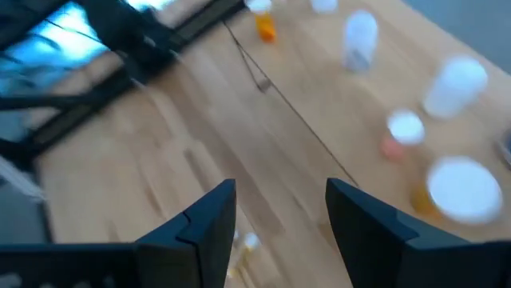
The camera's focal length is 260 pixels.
Report the horizontal and vertical correction that brings the gripper in line with the white cap at (464,188). Give it in cm.

right: 14 cm; down: 4 cm

How far forward until the jaws are level with the white cap at (464,188) in cm?

7 cm

